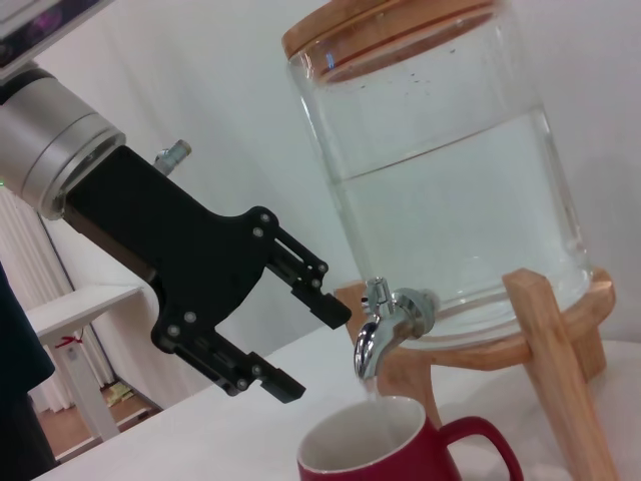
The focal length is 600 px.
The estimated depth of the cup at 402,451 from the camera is 34.1 centimetres.
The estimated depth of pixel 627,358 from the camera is 52.8 centimetres.
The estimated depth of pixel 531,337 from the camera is 35.9 centimetres.
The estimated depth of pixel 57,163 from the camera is 29.2 centimetres.
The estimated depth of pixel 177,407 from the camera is 80.8 centimetres.
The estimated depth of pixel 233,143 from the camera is 103.7 centimetres.
